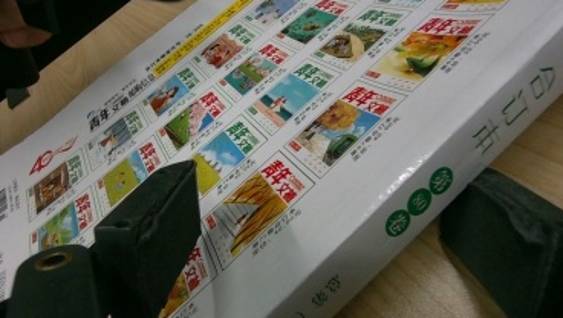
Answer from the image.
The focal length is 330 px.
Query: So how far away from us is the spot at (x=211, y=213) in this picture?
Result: About 100mm.
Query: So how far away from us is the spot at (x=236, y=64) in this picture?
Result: About 161mm.
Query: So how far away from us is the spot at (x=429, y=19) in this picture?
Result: About 106mm.
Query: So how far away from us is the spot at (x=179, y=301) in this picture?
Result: About 86mm.
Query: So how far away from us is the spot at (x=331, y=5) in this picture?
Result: About 154mm.
